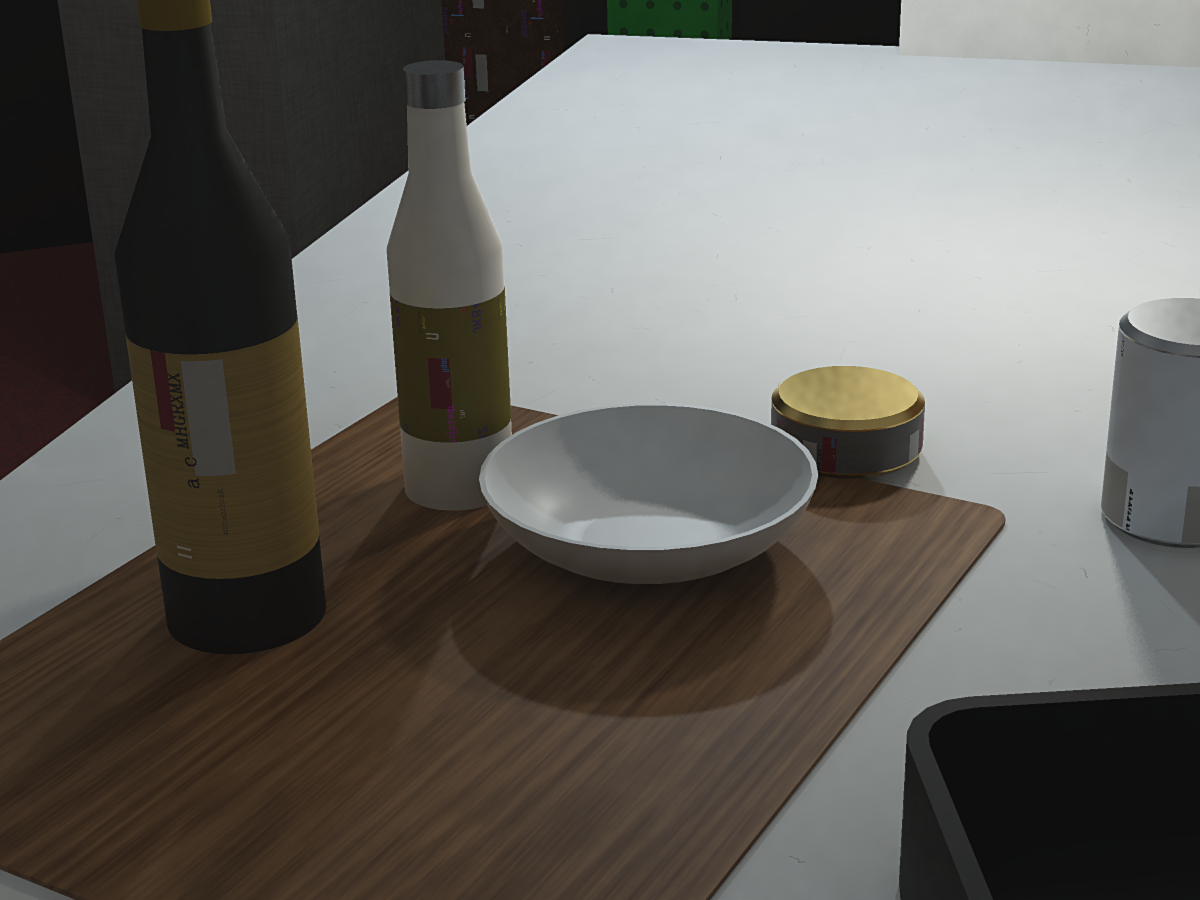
camera depth of the bottle at pixel column 446, row 302 (centimeters) ... 94.1
the can at pixel column 852, row 419 to the point at column 1144, row 51 straight line (centimeters) ... 102.1
estimated depth of the can at pixel column 852, row 419 (centimeters) ... 100.0
distance camera to the point at column 149, row 721 (centimeters) ... 81.2
the point at column 1181, row 405/the point at column 879, row 385 farther from lens ... point at column 879, row 385
how much farther the bowl at pixel column 648, row 490 is than the point at column 188, row 373 (centimeters) ... 19.0
